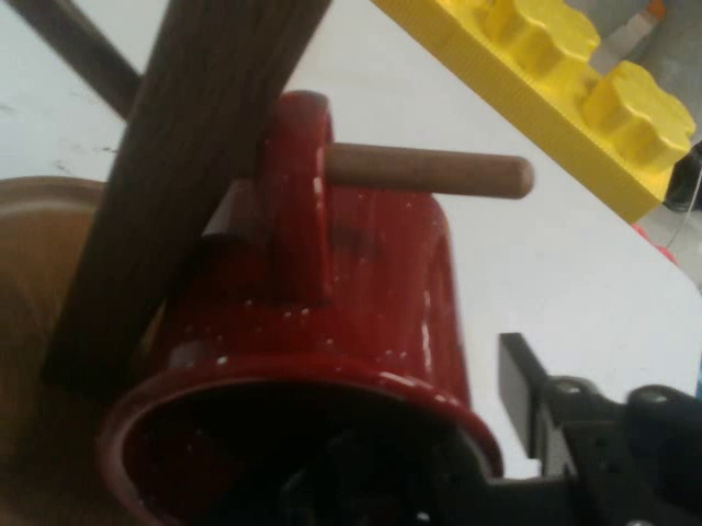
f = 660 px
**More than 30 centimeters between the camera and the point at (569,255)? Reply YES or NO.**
YES.

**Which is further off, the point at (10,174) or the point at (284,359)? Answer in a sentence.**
From the camera's viewpoint, the farther of the point at (10,174) and the point at (284,359) is the point at (10,174).

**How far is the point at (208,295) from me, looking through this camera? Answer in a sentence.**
From the lens, the point at (208,295) is about 15 centimeters away.

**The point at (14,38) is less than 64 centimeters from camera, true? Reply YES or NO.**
YES.

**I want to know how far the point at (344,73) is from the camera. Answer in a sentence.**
Looking through the camera, the point at (344,73) is about 42 centimeters away.

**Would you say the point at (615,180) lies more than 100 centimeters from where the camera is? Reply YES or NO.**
NO.

